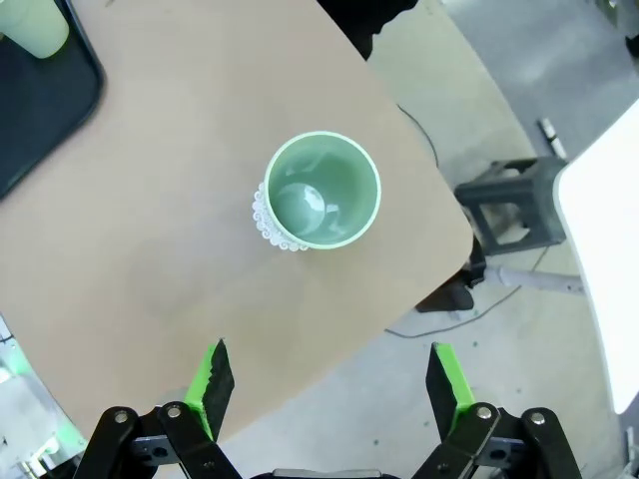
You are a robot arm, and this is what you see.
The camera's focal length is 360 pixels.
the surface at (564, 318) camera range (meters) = 1.532
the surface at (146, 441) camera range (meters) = 0.088
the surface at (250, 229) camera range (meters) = 0.406
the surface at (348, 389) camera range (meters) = 1.317
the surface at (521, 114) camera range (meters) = 1.493
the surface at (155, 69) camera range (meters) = 0.376
